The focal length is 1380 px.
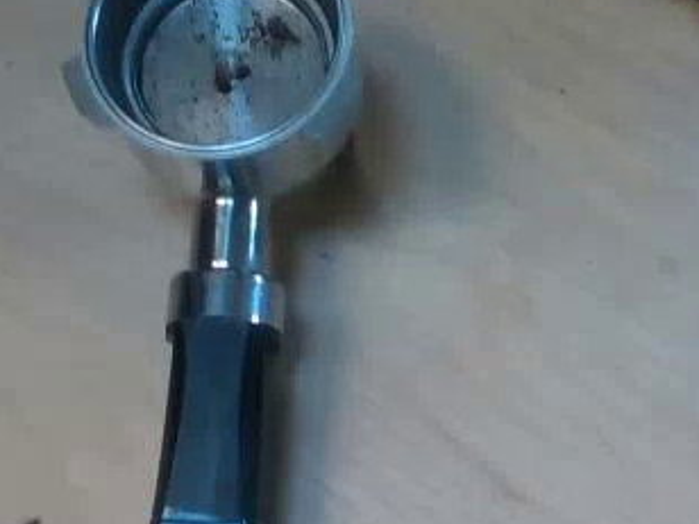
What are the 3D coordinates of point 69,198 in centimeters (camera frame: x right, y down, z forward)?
(-7.2, -1.6, 36.0)

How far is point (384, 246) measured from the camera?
1.138ft

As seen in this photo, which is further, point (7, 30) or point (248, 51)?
point (7, 30)

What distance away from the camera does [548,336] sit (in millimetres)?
333

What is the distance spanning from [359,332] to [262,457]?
0.127ft

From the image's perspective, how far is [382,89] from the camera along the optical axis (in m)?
0.36

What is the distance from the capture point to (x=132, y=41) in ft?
1.03

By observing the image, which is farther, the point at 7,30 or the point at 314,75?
the point at 7,30

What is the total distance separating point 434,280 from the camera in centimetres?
34.2

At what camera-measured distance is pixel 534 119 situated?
0.36 metres

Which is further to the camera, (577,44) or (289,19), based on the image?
(577,44)

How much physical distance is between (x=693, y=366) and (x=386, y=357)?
0.07 meters

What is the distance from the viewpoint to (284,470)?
32.5 cm

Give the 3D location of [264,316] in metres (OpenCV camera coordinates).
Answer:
(-0.019, 0.012, 0.307)

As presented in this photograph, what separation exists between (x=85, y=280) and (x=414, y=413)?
3.56 inches

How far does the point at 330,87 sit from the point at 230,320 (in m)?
0.06

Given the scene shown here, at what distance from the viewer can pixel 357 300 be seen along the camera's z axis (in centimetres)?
34.1
